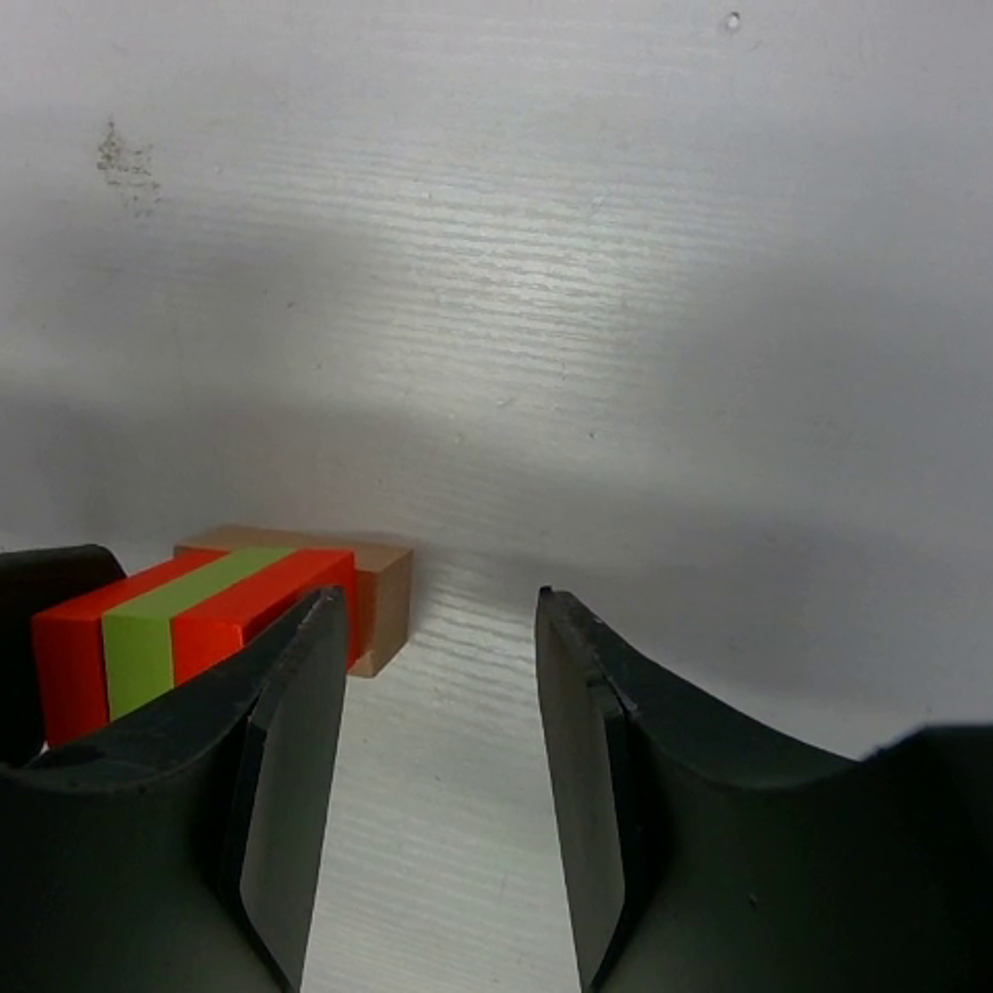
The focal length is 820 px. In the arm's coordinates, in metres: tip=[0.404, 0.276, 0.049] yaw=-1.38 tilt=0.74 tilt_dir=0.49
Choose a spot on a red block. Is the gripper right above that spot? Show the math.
Red block: pixel (65, 642)
Where the gripper would land: (487, 555)
Offset right in the image ≈ -0.056 m
Offset up in the image ≈ -0.001 m
Image right, in the arm's axes = (cos(yaw), sin(yaw)) = (cos(-1.38), sin(-1.38)) = (0.190, -0.982)
Image up, in the arm's axes = (-sin(yaw), cos(yaw)) = (0.982, 0.190)
Move = offset right · image right + offset up · image up = -0.056 · (0.190, -0.982) + (-0.001) · (0.982, 0.190) = (-0.012, 0.055) m
New position = tip + move = (0.404, 0.276) + (-0.012, 0.055) = (0.392, 0.331) m
Distance to move = √((-0.012)² + 0.055²) = 0.056 m
Lined up (within 0.02 m)? 0.056 ≥ 0.02, so no
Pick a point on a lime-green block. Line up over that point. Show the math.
Lime-green block: pixel (139, 642)
Where the gripper would land: (487, 555)
Offset right in the image ≈ -0.042 m
Offset up in the image ≈ 0.000 m
Image right, in the arm's axes = (cos(yaw), sin(yaw)) = (cos(-1.38), sin(-1.38)) = (0.190, -0.982)
Image up, in the arm's axes = (-sin(yaw), cos(yaw)) = (0.982, 0.190)
Move = offset right · image right + offset up · image up = -0.042 · (0.190, -0.982) + 0.000 · (0.982, 0.190) = (-0.008, 0.041) m
New position = tip + move = (0.404, 0.276) + (-0.008, 0.041) = (0.396, 0.317) m
Distance to move = √((-0.008)² + 0.041²) = 0.042 m
Already lined up (within 0.02 m)? 0.042 ≥ 0.02, so no
